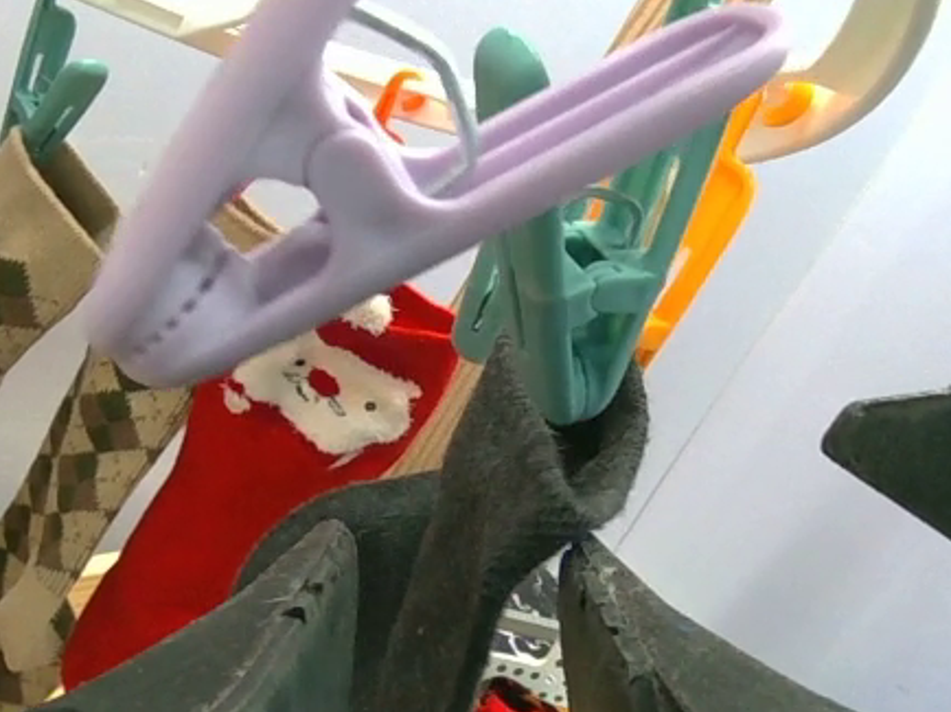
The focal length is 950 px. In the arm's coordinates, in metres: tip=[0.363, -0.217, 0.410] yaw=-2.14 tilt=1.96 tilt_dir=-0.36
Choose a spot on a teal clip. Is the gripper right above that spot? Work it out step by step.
Teal clip: at (566, 279)
Spot straight below the gripper: (454, 549)
Offset right in the picture ≈ -0.006 m (measured in the arm's xy plane; from this camera angle, the point appears right of the landing spot)
Offset up in the picture ≈ -0.003 m
Picture right, in the arm's axes = (cos(yaw), sin(yaw)) = (cos(-2.14), sin(-2.14)) = (-0.539, -0.842)
Picture up, in the arm's axes = (-sin(yaw), cos(yaw)) = (0.842, -0.539)
Move = offset right · picture right + offset up · picture up = -0.006 · (-0.539, -0.842) + (-0.003) · (0.842, -0.539) = (0.001, 0.007) m
Target = tip + move = (0.363, -0.217) + (0.001, 0.007) = (0.364, -0.210) m
Distance to move = √(0.001² + 0.007²) = 0.007 m
Lined up (within 0.02 m)? 0.007 < 0.02, so yes
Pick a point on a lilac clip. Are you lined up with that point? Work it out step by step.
Lilac clip: at (559, 141)
Spot straight below the gripper: (454, 549)
Offset right in the picture ≈ -0.018 m (measured in the arm's xy plane; from this camera angle, the point appears right of the landing spot)
Offset up in the picture ≈ -0.019 m (measured in the arm's xy plane; from this camera angle, the point appears above the landing spot)
Picture right, in the arm's axes = (cos(yaw), sin(yaw)) = (cos(-2.14), sin(-2.14)) = (-0.539, -0.842)
Picture up, in the arm's axes = (-sin(yaw), cos(yaw)) = (0.842, -0.539)
Move = offset right · picture right + offset up · picture up = -0.018 · (-0.539, -0.842) + (-0.019) · (0.842, -0.539) = (-0.006, 0.025) m
Target = tip + move = (0.363, -0.217) + (-0.006, 0.025) = (0.357, -0.192) m
Distance to move = √((-0.006)² + 0.025²) = 0.026 m
Lined up (within 0.02 m)? 0.026 ≥ 0.02, so no
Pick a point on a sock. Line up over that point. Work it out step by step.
Sock: at (310, 417)
Spot straight below the gripper: (454, 549)
Offset right in the picture ≈ -0.023 m
Offset up in the picture ≈ 0.169 m
Picture right, in the arm's axes = (cos(yaw), sin(yaw)) = (cos(-2.14), sin(-2.14)) = (-0.539, -0.842)
Picture up, in the arm's axes = (-sin(yaw), cos(yaw)) = (0.842, -0.539)
Move = offset right · picture right + offset up · picture up = -0.023 · (-0.539, -0.842) + 0.169 · (0.842, -0.539) = (0.155, -0.072) m
Target = tip + move = (0.363, -0.217) + (0.155, -0.072) = (0.518, -0.289) m
Distance to move = √(0.155² + (-0.072)²) = 0.171 m
Lined up before moving (within 0.02 m)? 0.171 ≥ 0.02, so no
